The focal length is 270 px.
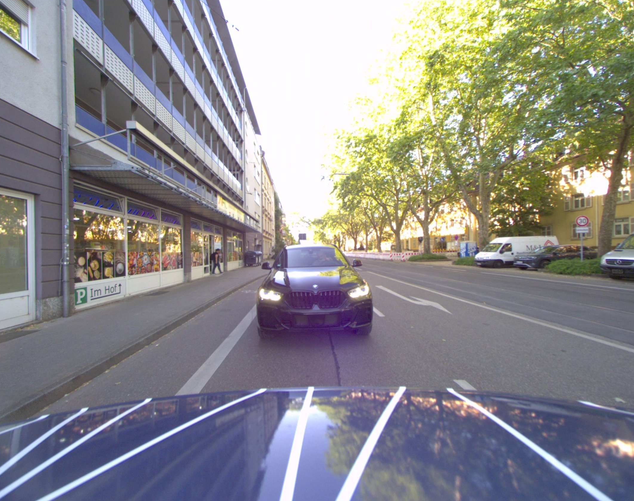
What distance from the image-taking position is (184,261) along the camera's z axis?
11.7 meters

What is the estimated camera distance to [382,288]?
1127 cm

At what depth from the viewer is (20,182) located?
15.6ft

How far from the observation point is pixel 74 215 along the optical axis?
604 cm

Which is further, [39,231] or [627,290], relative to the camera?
[627,290]

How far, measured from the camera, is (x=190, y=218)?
40.6 ft

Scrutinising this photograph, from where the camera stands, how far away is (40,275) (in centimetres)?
506

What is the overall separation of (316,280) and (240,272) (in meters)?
15.3

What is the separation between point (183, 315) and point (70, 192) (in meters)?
3.76

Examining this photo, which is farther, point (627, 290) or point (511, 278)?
point (511, 278)

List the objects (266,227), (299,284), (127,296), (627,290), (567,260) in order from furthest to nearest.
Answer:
(266,227) > (567,260) > (627,290) > (127,296) > (299,284)

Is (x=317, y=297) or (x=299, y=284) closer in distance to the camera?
(x=317, y=297)

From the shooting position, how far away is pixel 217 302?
857 cm

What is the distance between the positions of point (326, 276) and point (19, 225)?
5.64 metres

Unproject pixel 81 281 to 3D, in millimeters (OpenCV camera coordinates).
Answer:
(-5511, 737, 6191)

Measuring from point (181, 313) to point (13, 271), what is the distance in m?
3.15

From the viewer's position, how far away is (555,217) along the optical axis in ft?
99.1

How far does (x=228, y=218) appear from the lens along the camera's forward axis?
13296 millimetres

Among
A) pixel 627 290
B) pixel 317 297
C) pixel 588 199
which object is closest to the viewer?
pixel 317 297

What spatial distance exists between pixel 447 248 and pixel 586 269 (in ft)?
90.5

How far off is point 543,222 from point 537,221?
6.34 feet

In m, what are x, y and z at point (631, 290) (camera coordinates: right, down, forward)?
(11.45, 1.47, 10.12)

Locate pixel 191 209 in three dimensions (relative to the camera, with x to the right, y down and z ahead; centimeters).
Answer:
(-494, -158, 1053)
